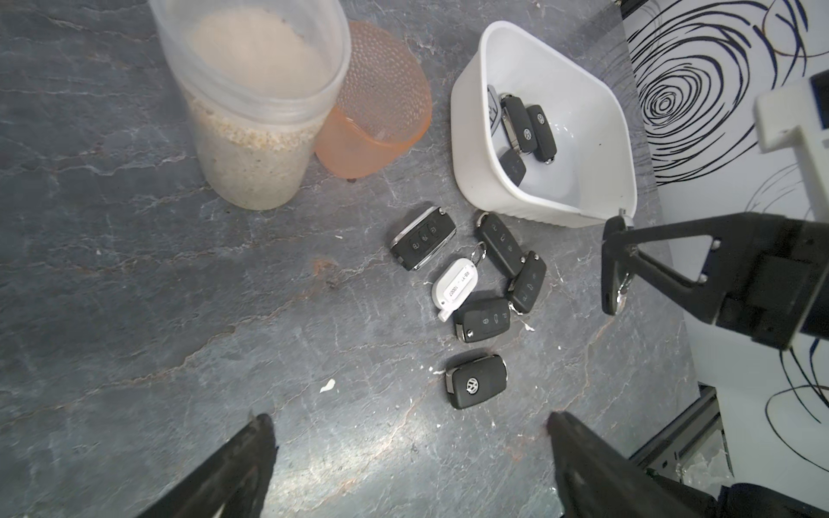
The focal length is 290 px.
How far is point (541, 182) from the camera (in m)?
0.365
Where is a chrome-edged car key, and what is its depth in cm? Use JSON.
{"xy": [525, 286], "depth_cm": 30.4}
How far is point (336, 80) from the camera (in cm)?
11.3
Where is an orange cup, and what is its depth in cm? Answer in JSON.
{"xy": [381, 89], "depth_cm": 21.3}
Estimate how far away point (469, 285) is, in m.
0.273
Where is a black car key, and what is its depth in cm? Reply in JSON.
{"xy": [476, 380], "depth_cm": 25.6}
